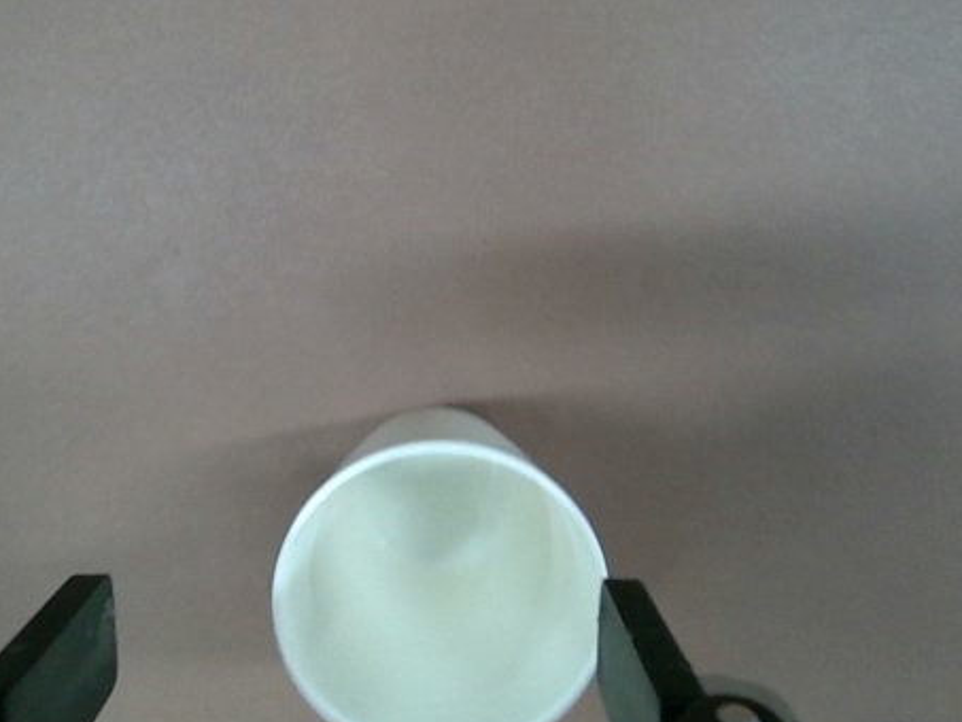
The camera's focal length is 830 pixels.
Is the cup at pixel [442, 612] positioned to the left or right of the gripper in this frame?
right
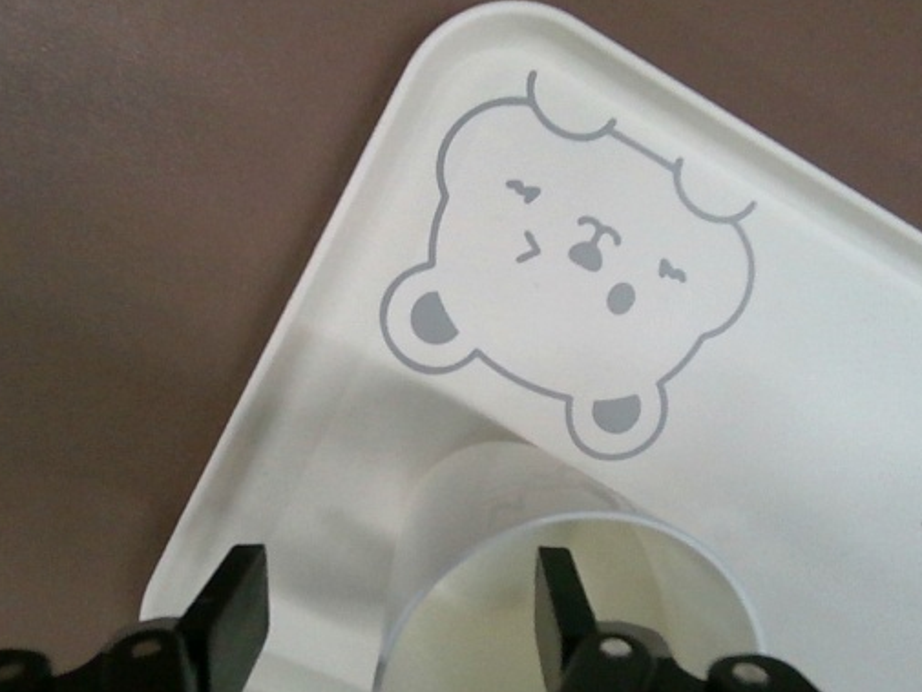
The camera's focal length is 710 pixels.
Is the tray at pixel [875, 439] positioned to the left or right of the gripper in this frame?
right
